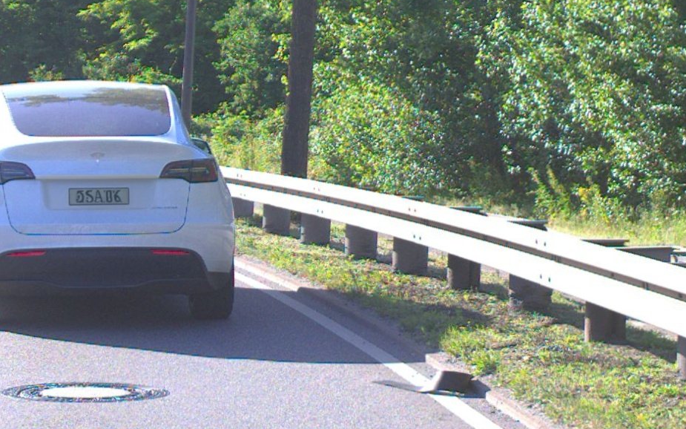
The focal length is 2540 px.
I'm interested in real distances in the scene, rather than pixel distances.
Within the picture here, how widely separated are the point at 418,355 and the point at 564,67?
67.1ft

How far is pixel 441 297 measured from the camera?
17.6m

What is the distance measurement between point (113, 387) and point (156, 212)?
2677mm

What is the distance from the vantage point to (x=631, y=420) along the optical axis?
11.0 m

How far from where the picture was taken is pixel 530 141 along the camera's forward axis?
3748 cm

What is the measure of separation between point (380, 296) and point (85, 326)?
2389 mm

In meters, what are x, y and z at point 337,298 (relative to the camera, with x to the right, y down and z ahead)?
(-0.04, 0.61, 18.79)

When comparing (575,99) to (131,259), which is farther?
(575,99)

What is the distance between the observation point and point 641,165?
115 ft

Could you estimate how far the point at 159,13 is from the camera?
78408 mm

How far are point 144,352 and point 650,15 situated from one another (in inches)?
748

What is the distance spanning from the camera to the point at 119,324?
16882 mm

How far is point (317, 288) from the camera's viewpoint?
19.6 m

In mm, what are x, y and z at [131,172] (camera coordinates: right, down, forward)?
(-1314, -256, 15753)

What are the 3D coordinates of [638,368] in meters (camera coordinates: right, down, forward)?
(1.49, 0.77, 12.88)

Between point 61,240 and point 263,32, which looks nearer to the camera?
point 61,240

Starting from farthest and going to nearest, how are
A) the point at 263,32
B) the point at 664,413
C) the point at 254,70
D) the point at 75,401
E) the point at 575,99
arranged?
the point at 254,70 → the point at 263,32 → the point at 575,99 → the point at 75,401 → the point at 664,413

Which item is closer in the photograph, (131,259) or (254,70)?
(131,259)

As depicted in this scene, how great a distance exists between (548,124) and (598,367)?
22.6m

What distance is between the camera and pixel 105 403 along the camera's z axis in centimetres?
1267

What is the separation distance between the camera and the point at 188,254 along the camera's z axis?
15.8 metres

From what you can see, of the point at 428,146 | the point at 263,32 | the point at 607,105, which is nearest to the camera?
the point at 607,105

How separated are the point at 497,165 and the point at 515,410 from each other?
24638 millimetres
